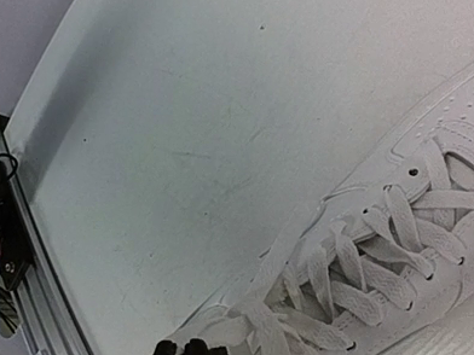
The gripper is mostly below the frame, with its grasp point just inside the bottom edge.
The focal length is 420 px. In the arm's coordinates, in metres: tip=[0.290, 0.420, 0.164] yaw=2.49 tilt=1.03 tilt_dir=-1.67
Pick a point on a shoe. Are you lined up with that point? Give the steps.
Shoe: at (456, 192)
Spot straight below the gripper: (289, 332)
Error right in the image ≈ 0.059 m
Error up in the image ≈ 0.045 m
Image right, in the arm's axes = (cos(yaw), sin(yaw)) = (cos(2.49), sin(2.49)) = (-0.795, 0.606)
Image up, in the arm's axes = (-sin(yaw), cos(yaw)) = (-0.606, -0.795)
Move = error right × image right + error up × image up = 0.059 × (-0.795, 0.606) + 0.045 × (-0.606, -0.795) = (-0.074, 0.000) m
New position = tip + move = (0.290, 0.420) + (-0.074, 0.000) = (0.216, 0.420) m
Distance to move = √((-0.074)² + 0.000²) = 0.074 m
Lined up (within 0.02 m)? 0.074 ≥ 0.02, so no
